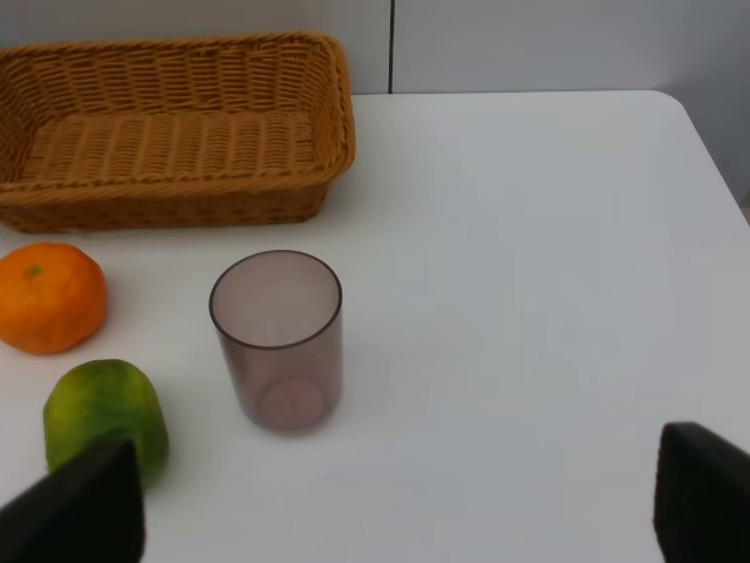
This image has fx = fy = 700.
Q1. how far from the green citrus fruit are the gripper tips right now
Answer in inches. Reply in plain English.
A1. Close to 11.4 inches.

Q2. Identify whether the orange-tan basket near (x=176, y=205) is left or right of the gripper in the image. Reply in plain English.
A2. The answer is left.

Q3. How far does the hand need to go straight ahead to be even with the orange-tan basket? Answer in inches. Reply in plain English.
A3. About 15.7 inches.

